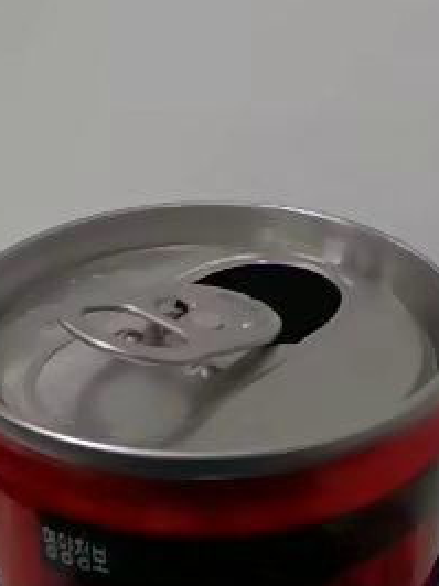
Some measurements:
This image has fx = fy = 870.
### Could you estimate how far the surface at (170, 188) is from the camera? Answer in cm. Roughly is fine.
38

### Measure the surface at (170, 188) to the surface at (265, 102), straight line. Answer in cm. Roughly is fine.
8

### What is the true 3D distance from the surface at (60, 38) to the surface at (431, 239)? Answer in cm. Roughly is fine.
24

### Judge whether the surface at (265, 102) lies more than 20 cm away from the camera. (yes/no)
yes

